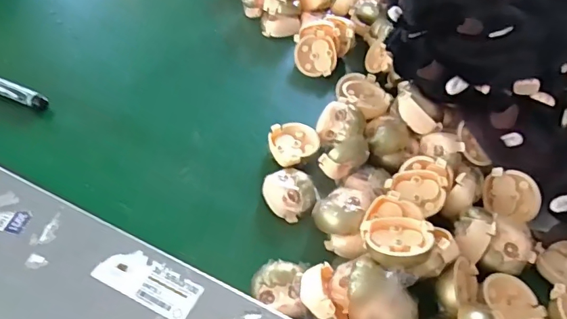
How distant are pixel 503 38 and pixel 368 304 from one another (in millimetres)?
235

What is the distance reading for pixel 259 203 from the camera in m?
0.436

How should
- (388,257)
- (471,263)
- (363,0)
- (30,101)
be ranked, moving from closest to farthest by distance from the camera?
(388,257) < (471,263) < (30,101) < (363,0)

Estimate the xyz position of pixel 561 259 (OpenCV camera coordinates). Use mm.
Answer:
(233, 84, 397)

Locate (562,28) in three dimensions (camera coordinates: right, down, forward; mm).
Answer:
(235, -111, 400)

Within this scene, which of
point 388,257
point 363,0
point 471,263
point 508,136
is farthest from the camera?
point 363,0

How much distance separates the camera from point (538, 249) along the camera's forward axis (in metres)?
0.399

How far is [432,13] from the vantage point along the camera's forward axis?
0.395m

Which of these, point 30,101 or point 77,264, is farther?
point 30,101

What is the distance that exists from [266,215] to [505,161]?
0.726ft

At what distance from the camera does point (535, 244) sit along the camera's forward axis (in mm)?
401

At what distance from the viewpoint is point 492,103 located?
415 millimetres

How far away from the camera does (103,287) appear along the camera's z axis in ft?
1.137

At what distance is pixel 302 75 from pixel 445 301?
297 mm

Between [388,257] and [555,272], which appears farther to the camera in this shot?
[555,272]

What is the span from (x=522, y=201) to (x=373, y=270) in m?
0.178

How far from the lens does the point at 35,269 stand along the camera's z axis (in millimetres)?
351

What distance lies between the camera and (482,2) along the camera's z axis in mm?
389

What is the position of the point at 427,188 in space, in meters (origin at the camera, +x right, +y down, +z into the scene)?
(0.126, 0.026, 0.414)

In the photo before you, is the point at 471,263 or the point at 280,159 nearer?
the point at 471,263

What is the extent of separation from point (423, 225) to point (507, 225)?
7.9 cm

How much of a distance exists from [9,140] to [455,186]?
43.3 cm

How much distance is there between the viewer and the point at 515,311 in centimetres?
36.6
